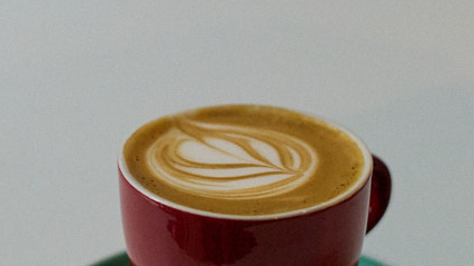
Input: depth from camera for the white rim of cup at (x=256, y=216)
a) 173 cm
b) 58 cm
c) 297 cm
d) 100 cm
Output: b)
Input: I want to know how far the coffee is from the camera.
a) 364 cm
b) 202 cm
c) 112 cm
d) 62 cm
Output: d)
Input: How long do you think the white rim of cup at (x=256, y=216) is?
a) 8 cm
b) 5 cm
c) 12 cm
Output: a)
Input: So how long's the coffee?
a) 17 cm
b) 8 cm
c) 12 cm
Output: b)
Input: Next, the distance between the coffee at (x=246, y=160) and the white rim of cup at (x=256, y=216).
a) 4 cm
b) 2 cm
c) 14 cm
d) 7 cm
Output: a)
